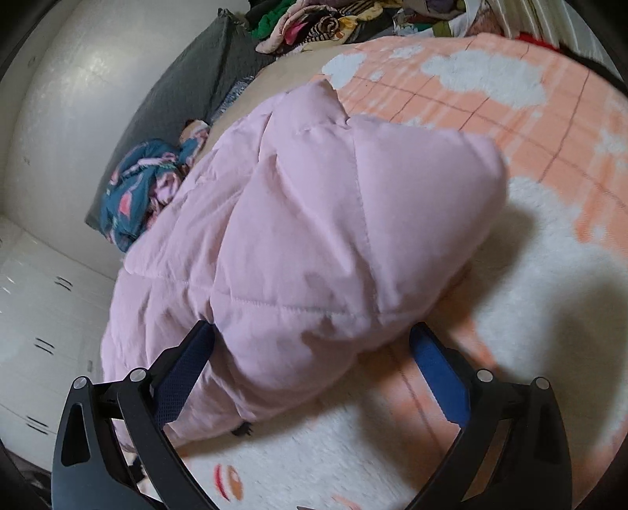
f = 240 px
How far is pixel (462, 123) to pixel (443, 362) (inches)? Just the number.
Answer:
6.8
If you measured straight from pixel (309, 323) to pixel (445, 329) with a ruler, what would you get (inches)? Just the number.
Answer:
2.8
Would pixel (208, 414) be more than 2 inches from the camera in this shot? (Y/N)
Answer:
Y
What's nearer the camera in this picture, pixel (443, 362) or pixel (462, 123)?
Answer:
pixel (443, 362)
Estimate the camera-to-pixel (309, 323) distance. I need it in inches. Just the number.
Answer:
3.2
